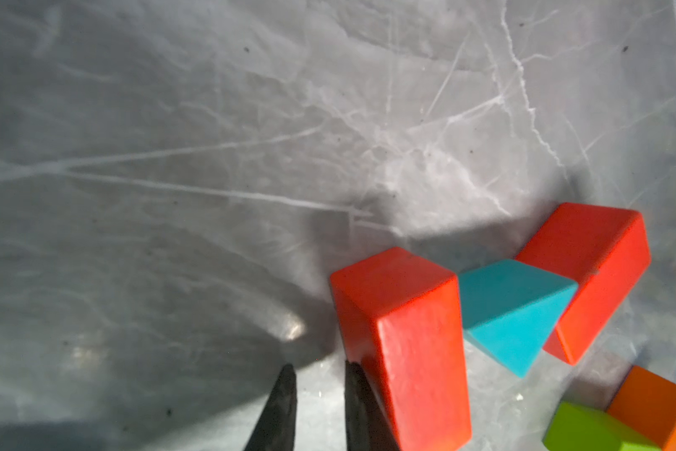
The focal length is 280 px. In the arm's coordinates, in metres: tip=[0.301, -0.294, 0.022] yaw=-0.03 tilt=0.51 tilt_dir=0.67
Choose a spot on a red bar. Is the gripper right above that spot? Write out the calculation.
Red bar: at (407, 357)
Going straight down, the gripper lands at: (320, 361)
Gap right in the image ≈ 0.011 m
Gap up in the image ≈ 0.019 m
Image right, in the arm's axes = (cos(yaw), sin(yaw)) = (cos(-0.03), sin(-0.03)) = (1.000, -0.030)
Image up, in the arm's axes = (-sin(yaw), cos(yaw)) = (0.030, 1.000)
Move = gap right · image right + gap up · image up = 0.011 · (1.000, -0.030) + 0.019 · (0.030, 1.000) = (0.012, 0.019) m
New position = tip + move = (0.301, -0.294) + (0.012, 0.019) = (0.313, -0.275) m
Length of the move = √(0.012² + 0.019²) = 0.022 m
Lined up (within 0.02 m)? 0.022 ≥ 0.02, so no
